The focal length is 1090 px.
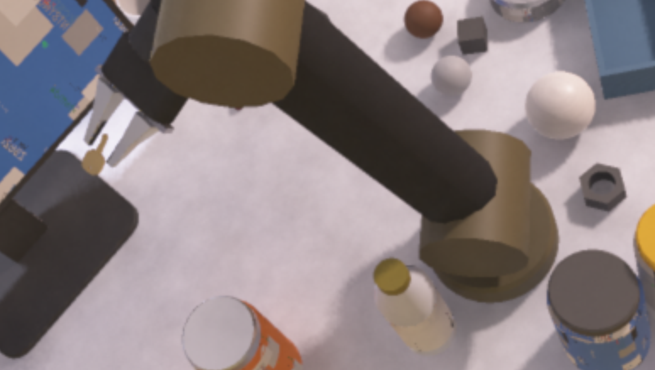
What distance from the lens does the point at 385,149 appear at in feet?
2.787

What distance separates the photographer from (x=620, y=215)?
106.1 centimetres

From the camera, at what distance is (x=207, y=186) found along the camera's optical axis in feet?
3.984

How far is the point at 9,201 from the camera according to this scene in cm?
117.3

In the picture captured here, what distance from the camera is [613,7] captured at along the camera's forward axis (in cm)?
115.4

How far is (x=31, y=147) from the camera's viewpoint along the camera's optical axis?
1.140 meters

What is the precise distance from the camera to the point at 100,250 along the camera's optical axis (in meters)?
1.208

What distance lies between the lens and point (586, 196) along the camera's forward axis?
1057 millimetres

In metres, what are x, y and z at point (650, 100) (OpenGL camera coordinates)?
(0.319, 0.085, -1.101)

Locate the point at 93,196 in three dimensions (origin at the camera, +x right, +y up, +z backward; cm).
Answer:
(-27.0, -1.4, -124.3)

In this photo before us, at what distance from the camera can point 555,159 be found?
1105 millimetres

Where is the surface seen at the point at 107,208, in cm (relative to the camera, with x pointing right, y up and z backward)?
(-25.2, -2.7, -123.0)
